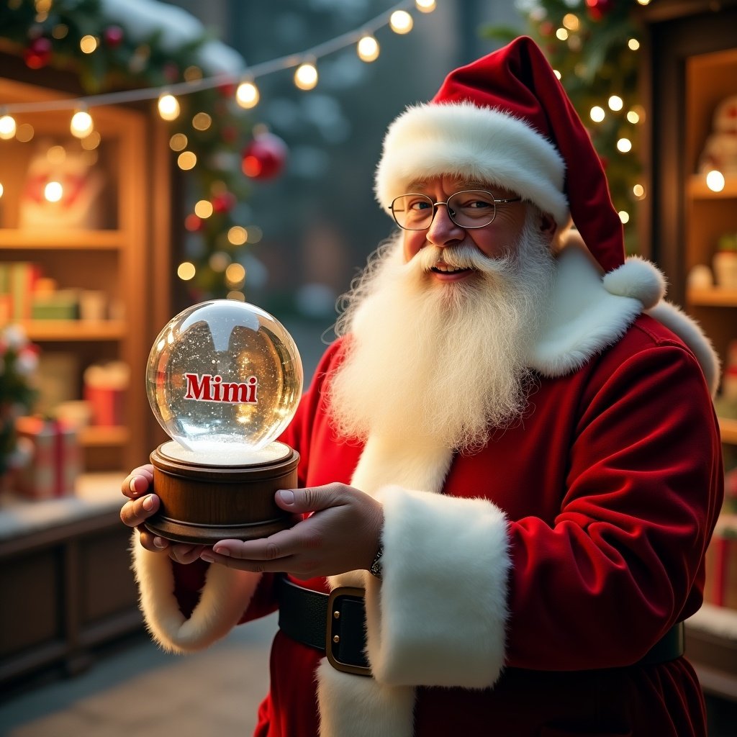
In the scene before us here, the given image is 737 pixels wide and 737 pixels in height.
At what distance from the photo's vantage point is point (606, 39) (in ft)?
9.62

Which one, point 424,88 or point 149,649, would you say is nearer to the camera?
point 149,649

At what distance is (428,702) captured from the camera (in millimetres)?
1357

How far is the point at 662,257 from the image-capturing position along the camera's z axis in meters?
3.00

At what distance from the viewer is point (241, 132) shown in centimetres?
409

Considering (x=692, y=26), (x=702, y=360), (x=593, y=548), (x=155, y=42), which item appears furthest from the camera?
(x=155, y=42)

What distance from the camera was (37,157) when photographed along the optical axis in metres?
3.89

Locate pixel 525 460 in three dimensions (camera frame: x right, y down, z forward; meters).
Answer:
(0.26, 0.15, 1.39)

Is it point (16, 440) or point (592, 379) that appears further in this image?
point (16, 440)

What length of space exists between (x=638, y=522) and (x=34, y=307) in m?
3.29

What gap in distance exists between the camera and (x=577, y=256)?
159 centimetres

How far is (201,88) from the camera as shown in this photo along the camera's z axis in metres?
3.78

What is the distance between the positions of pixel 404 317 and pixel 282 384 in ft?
1.32

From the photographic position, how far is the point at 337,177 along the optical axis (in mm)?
7352

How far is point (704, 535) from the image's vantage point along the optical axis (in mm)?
1286

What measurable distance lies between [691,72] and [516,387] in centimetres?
212

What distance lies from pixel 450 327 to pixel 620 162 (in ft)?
6.16

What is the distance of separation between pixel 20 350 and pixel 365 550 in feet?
8.17

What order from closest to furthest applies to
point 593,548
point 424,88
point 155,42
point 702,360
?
point 593,548, point 702,360, point 155,42, point 424,88

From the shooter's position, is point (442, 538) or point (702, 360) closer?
point (442, 538)

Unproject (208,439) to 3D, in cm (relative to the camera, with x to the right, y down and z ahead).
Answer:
(-25, 11, 132)

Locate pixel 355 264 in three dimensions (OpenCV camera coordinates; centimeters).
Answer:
(-12, -92, 753)

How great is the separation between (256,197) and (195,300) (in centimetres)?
343
